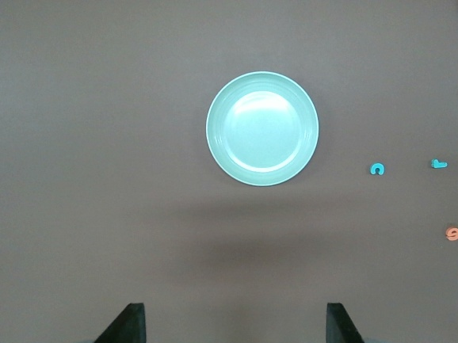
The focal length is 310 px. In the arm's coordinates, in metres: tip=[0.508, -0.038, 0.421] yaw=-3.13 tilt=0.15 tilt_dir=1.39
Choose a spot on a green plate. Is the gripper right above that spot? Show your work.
Green plate: at (261, 129)
Spot straight below the gripper: (256, 175)
Error right in the image ≈ 0.012 m
Error up in the image ≈ 0.082 m
Image right, in the arm's axes = (cos(yaw), sin(yaw)) = (cos(-3.13), sin(-3.13)) = (-1.000, -0.012)
Image up, in the arm's axes = (-sin(yaw), cos(yaw)) = (0.012, -1.000)
Move = error right * image right + error up * image up = 0.012 * (-1.000, -0.012) + 0.082 * (0.012, -1.000) = (-0.011, -0.082) m
New position = tip + move = (0.508, -0.038) + (-0.011, -0.082) = (0.497, -0.120) m
Distance to move = sqrt((-0.011)^2 + (-0.082)^2) = 0.083 m
Lined up (within 0.02 m)? 0.083 >= 0.02, so no
